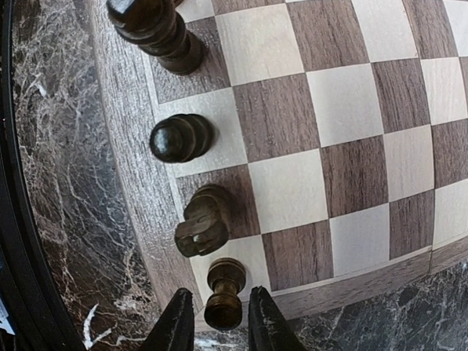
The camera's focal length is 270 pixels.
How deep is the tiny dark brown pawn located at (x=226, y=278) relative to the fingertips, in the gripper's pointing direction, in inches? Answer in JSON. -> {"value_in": 0.4}
